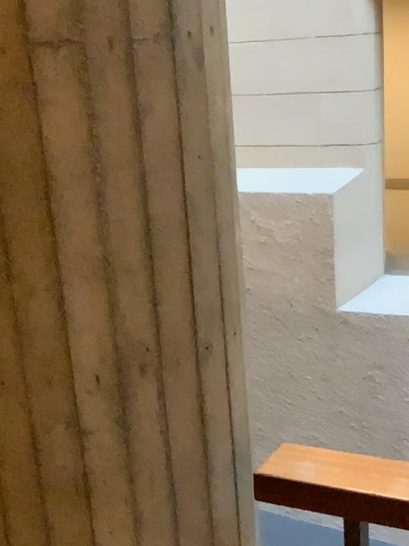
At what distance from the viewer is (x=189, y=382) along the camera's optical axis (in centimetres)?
140

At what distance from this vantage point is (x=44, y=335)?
131 centimetres

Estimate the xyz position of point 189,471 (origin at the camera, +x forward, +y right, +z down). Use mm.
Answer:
(1429, -22, 287)

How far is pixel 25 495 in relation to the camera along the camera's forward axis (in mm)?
1377

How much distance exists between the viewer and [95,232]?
1.28 metres

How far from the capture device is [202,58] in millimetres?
1314

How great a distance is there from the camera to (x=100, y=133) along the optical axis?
1258 millimetres

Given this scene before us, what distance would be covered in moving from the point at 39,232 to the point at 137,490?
1.29 ft

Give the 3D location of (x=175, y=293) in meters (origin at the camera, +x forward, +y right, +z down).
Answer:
(1.36, -0.04, 0.03)

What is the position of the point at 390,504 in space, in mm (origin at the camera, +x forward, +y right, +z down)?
(1339, 252, 313)

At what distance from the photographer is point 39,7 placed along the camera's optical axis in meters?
1.20

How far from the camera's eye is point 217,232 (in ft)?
4.54

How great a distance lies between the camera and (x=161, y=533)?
1.42 meters
